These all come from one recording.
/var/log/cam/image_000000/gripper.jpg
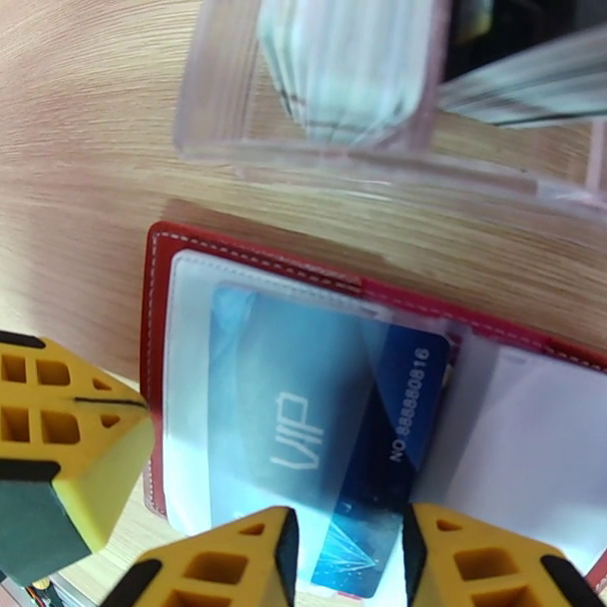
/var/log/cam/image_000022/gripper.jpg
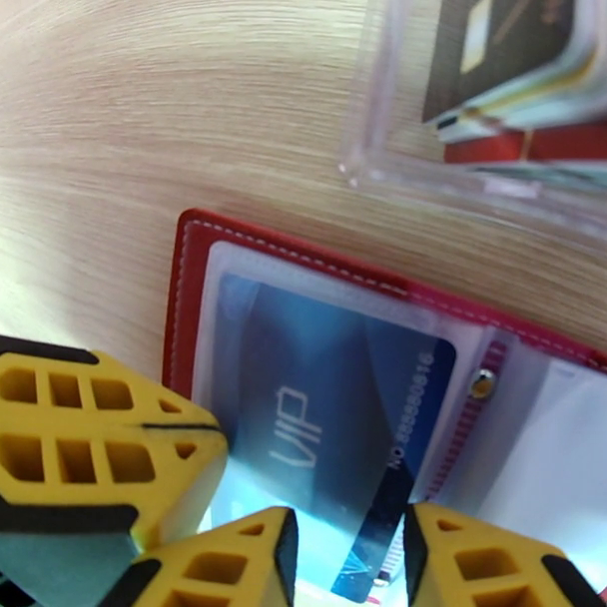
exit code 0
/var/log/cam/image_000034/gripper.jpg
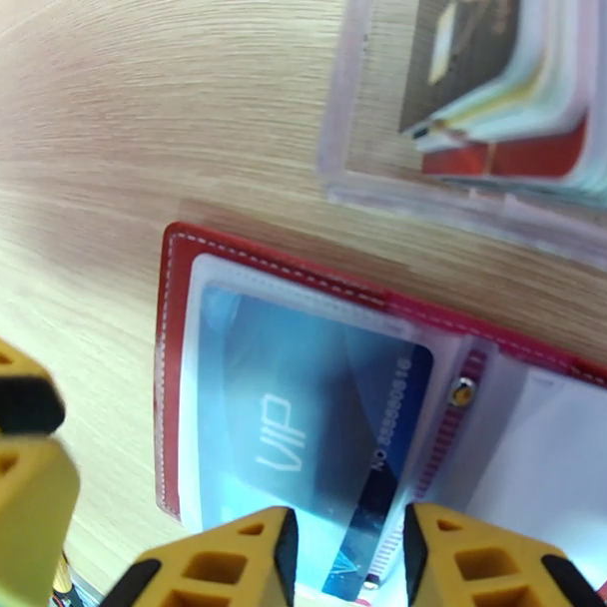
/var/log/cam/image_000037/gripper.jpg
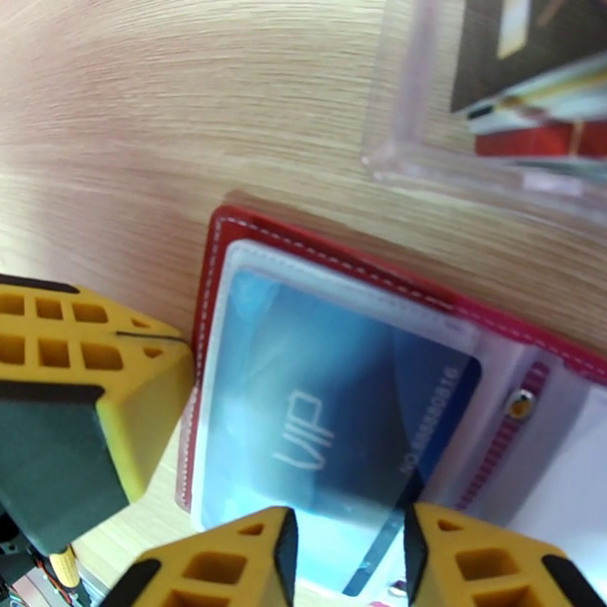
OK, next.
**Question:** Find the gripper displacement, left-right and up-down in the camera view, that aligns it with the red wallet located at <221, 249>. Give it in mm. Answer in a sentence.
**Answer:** In the wrist camera view, aligning the jaws with the red wallet located at <221, 249> takes a move of 32 mm to the left and 54 mm up.

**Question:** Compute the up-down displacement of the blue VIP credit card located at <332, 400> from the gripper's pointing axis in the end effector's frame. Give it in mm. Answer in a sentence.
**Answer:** In the wrist camera image, the vertical offset of the blue VIP credit card located at <332, 400> from the gripper's pointing line is 27 mm up.

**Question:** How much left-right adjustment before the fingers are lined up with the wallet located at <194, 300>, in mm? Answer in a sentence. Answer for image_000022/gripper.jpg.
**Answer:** The left/right displacement of the wallet located at <194, 300> relative to the tool tip is 41 mm to the left.

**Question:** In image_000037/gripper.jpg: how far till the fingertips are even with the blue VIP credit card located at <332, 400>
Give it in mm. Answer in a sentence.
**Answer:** Measured along the approach axis, the fingertips are short of the blue VIP credit card located at <332, 400> by 14 mm.

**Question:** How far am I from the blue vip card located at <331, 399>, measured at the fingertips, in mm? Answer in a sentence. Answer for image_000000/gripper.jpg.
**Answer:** The separation between the fingertips and the blue vip card located at <331, 399> measures 31 mm.

